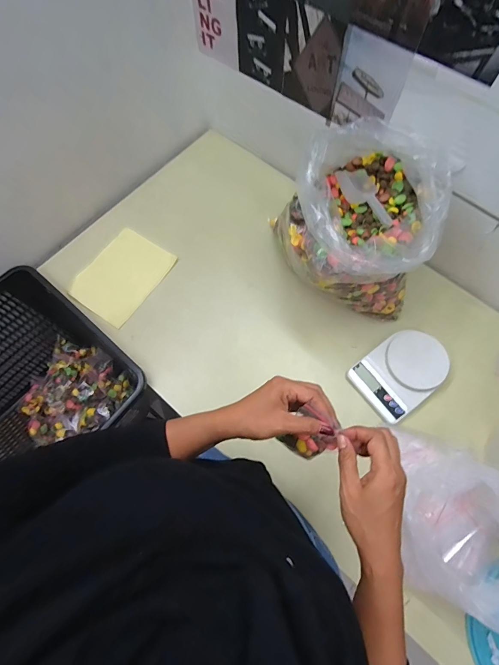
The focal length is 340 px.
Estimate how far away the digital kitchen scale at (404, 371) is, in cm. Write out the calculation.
Edge pixels: (367, 403), (439, 341)
True span ≈ 18.2 cm
Span in pixels = √((439 − 367)² + (403 − 341)²) = 95 px
Distance = focal length × true span ÷ span in pixels = 340 × 18.2 ÷ 95 = 65.1 cm
